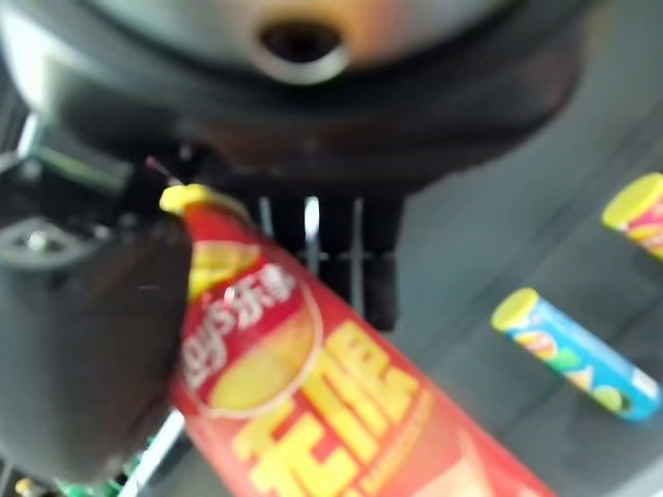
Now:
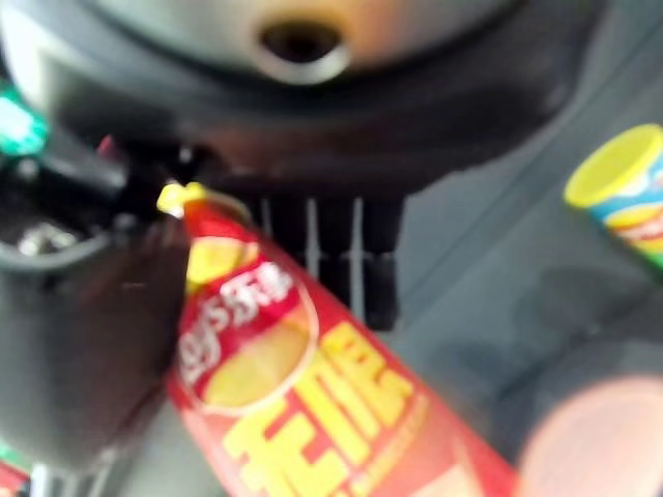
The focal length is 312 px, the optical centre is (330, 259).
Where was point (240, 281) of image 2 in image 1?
moved
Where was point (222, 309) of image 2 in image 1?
moved
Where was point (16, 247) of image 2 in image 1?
moved
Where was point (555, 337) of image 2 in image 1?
[525, 423]
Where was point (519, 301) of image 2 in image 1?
[496, 393]
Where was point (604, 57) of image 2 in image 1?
[531, 241]
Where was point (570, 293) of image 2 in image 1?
[531, 389]
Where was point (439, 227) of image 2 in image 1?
[436, 333]
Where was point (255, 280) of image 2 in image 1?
moved
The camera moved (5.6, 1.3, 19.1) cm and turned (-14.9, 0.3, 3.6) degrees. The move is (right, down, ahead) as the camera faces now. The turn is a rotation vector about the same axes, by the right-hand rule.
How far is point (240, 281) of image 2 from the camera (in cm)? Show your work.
Same point in image 1: it moved, so can't triangulate
Depth ~ 8.2 cm
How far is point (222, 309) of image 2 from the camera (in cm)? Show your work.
Same point in image 1: it moved, so can't triangulate
Depth ~ 7.9 cm
